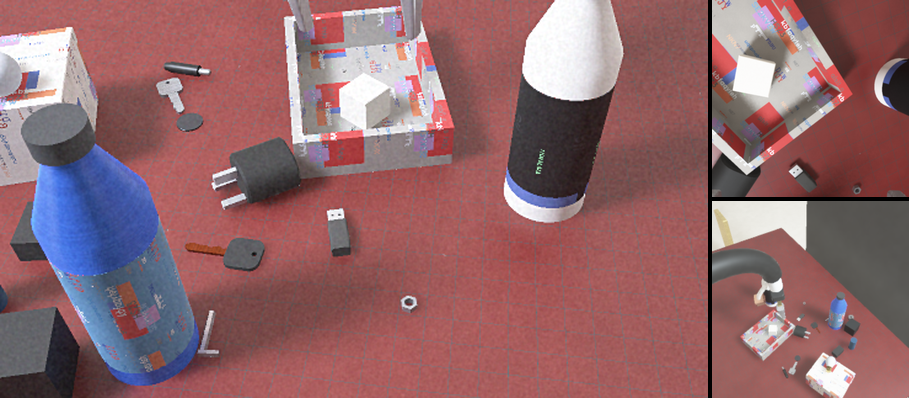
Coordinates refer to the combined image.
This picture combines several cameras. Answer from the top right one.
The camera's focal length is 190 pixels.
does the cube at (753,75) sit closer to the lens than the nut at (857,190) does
yes
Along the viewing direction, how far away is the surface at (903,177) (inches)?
10.6
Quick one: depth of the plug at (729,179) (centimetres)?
17.3
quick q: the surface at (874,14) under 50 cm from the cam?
yes
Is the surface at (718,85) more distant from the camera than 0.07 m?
yes
